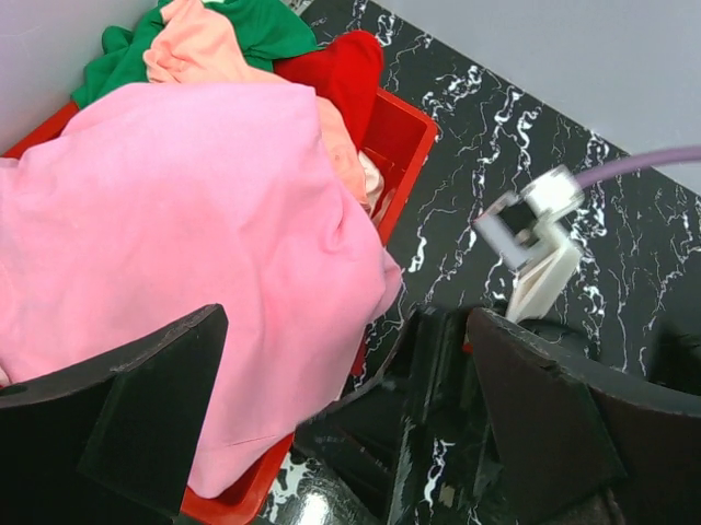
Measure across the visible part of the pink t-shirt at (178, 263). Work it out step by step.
Actual span ≈ 27.0 cm
Edges: (85, 109), (283, 438)
Span in the image = √((283 − 85)² + (438 − 109)²) = 384 px
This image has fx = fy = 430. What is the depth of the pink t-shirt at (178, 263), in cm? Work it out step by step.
Depth = focal length × actual span ÷ span in the image = 430 × 27.0 ÷ 384 = 30.2 cm
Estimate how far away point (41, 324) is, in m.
0.27
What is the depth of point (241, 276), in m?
0.28
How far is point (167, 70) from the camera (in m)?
0.38
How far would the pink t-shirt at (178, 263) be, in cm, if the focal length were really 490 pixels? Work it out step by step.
Depth = focal length × actual span ÷ span in the image = 490 × 27.0 ÷ 384 = 34.5 cm
